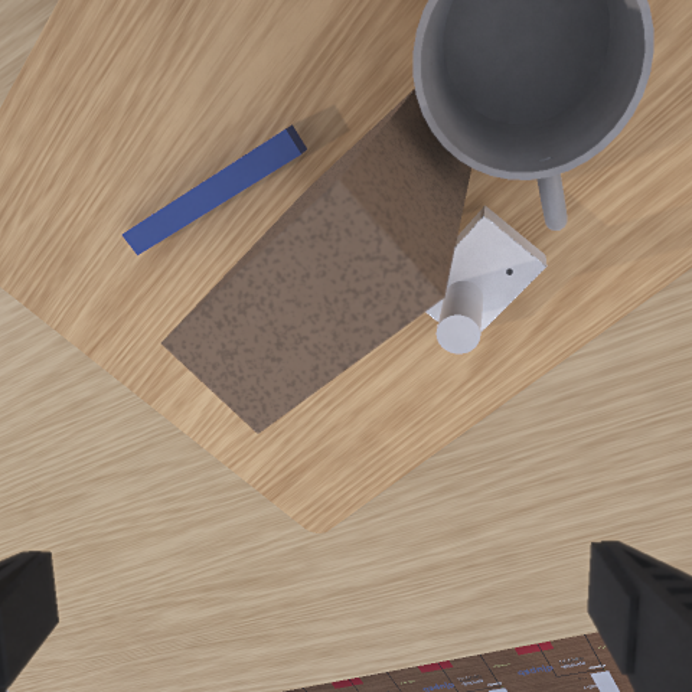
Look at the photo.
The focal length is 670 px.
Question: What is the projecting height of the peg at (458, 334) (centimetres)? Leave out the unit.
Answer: 4.5

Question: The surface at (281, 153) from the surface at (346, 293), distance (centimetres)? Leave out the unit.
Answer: 19.4

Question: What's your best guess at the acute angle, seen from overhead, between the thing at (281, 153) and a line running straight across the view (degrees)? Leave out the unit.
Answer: 33

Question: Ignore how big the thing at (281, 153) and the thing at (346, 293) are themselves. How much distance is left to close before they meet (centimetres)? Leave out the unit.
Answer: 1.6

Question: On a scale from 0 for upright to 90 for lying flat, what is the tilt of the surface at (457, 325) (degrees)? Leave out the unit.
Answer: 90

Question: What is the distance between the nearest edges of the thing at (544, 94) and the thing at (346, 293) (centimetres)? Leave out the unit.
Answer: 1.1

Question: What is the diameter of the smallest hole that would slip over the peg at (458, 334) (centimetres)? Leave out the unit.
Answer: 2.3

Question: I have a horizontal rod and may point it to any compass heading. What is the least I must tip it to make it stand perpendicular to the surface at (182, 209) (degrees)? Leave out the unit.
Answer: 90

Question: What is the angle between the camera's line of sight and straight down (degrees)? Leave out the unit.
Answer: 32

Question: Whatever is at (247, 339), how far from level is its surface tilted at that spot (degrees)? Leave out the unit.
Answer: 0

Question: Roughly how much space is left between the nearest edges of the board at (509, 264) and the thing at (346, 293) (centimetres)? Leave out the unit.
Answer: 2.7

